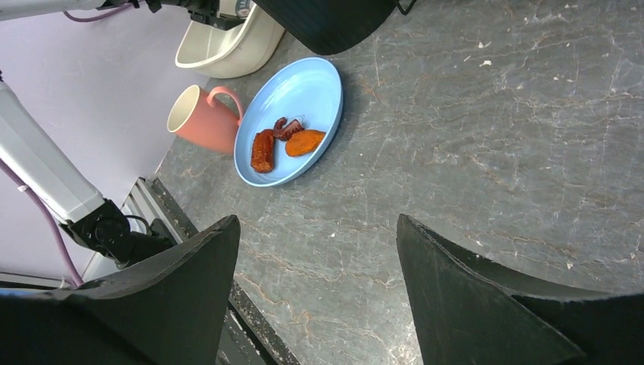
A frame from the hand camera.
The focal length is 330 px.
Prompt: I need the pink mug at the blue plate seen at (x=301, y=94). Do I move it left or right in the picture?
Response: right

Prompt: Is a finger opening of 20 centimetres too small for the pink mug? Return a boolean.
Response: false

